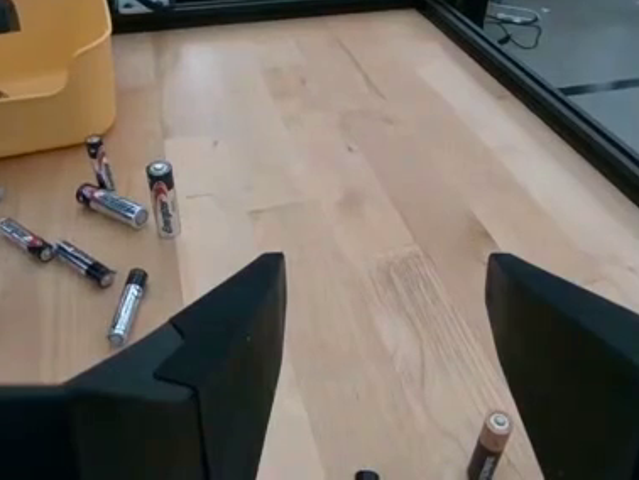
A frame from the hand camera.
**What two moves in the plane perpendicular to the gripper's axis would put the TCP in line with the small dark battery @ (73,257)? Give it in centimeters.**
left by 16.1 cm and down by 9.5 cm

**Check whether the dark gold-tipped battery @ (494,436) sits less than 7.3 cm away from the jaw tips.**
no

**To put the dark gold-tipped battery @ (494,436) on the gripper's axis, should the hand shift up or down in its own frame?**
down

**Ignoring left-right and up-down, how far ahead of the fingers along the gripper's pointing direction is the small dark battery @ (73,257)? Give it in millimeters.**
178 mm

